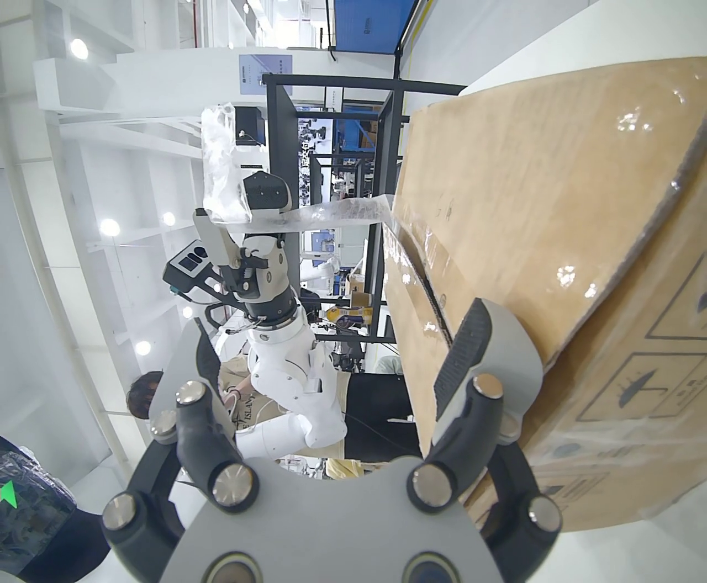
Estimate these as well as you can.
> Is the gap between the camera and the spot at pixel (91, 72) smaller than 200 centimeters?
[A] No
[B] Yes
[A]
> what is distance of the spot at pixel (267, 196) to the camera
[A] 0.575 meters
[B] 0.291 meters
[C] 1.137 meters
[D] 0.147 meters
[B]
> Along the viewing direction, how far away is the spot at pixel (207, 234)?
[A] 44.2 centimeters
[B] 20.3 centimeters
[B]
